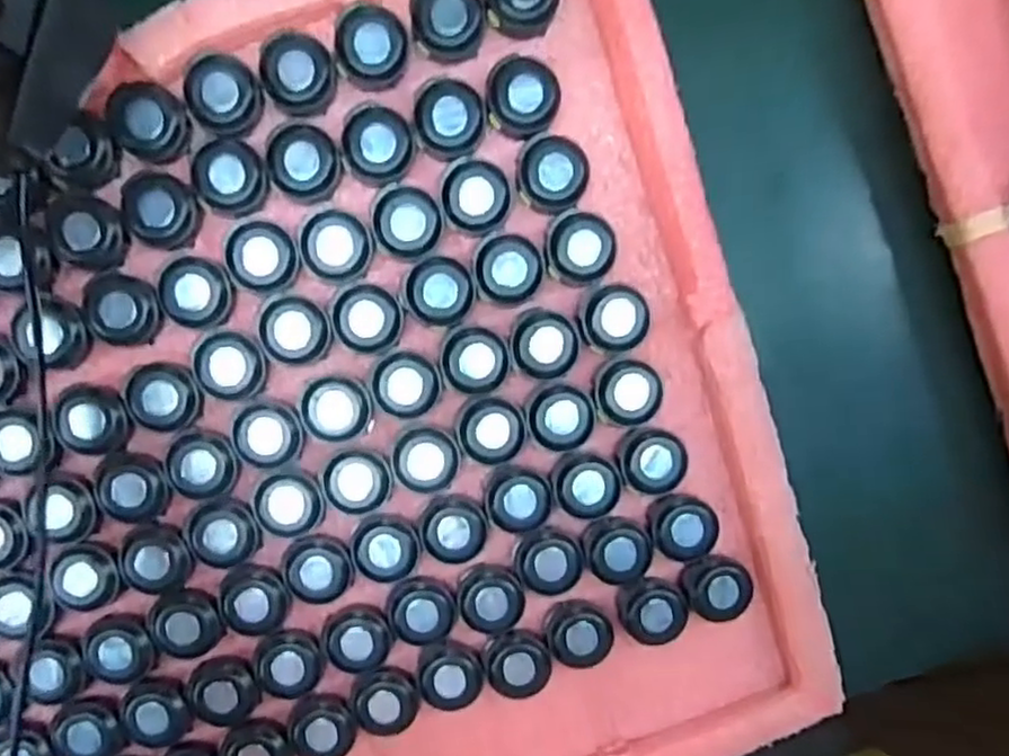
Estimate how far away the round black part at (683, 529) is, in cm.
33.9
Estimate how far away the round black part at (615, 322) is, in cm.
32.6
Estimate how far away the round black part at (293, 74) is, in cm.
30.6
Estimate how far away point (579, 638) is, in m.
0.34
